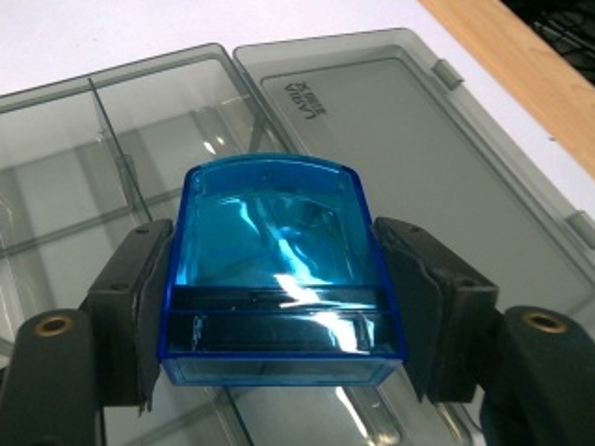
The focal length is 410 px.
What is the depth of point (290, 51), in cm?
25.7
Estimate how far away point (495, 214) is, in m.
0.218
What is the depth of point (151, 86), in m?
0.196
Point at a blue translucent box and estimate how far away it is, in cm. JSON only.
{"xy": [281, 318], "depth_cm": 8.1}
